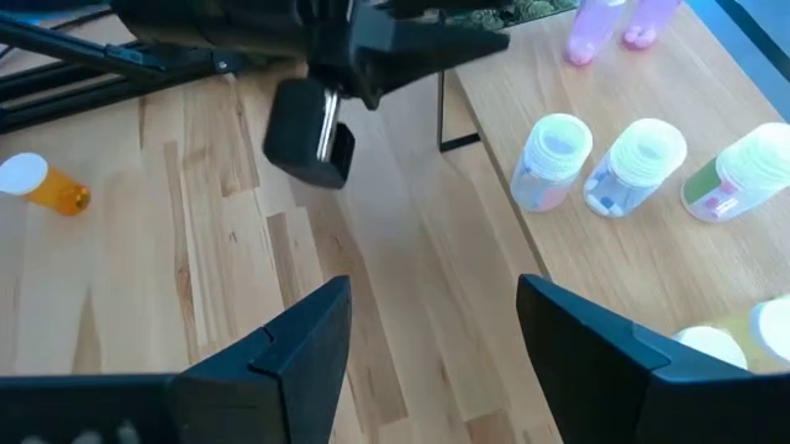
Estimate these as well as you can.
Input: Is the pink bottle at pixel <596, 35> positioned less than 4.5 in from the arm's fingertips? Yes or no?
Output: no
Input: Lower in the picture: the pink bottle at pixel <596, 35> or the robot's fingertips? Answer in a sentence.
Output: In the picture, the robot's fingertips appear lower than the pink bottle at pixel <596, 35>.
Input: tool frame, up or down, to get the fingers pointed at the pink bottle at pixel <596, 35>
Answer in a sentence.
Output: To aim directly at the pink bottle at pixel <596, 35>, the end effector must shift, in its own frame, up.
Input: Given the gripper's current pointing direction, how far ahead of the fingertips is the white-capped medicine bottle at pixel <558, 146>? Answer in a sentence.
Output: The forward distance from the fingertips along the tool axis to the white-capped medicine bottle at pixel <558, 146> is 5.0 in.
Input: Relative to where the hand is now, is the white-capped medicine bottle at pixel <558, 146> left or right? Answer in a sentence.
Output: Measured against the claw, the white-capped medicine bottle at pixel <558, 146> lies right.
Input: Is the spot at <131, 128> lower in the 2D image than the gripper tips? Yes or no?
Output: No.
